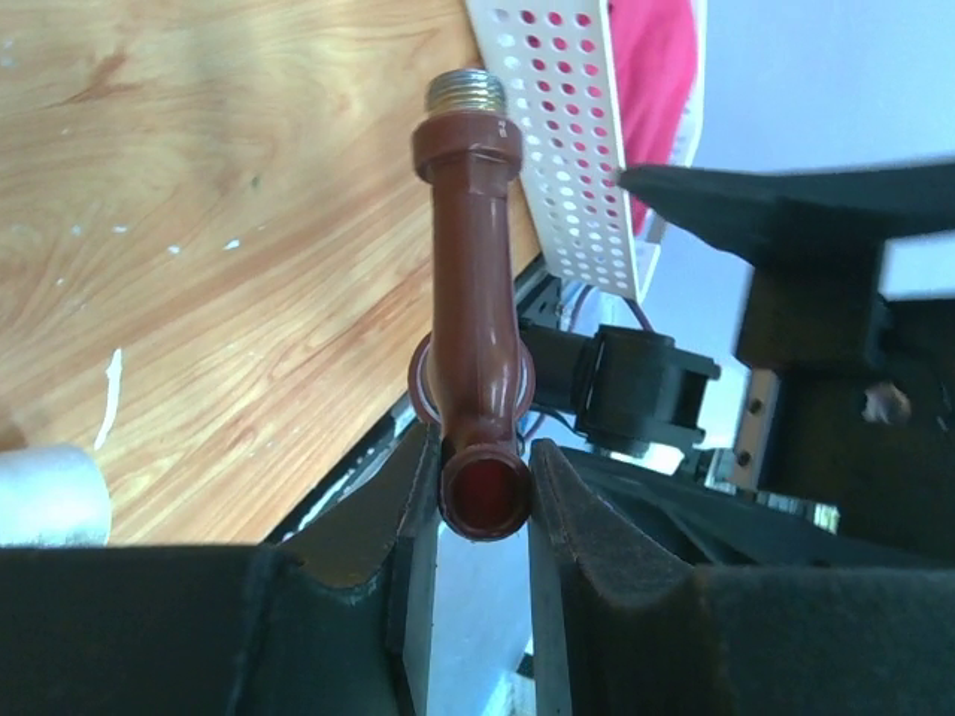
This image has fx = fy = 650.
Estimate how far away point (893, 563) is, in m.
0.168
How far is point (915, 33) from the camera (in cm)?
53.6
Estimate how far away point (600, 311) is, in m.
0.689
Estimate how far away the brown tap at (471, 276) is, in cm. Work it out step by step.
Real span ~ 10.5 cm
Edge pixels: (471, 70), (471, 537)
Span in pixels = 537 - 70 = 467 px
Depth = focal length * real span / span in pixels = 650 * 10.5 / 467 = 14.6 cm
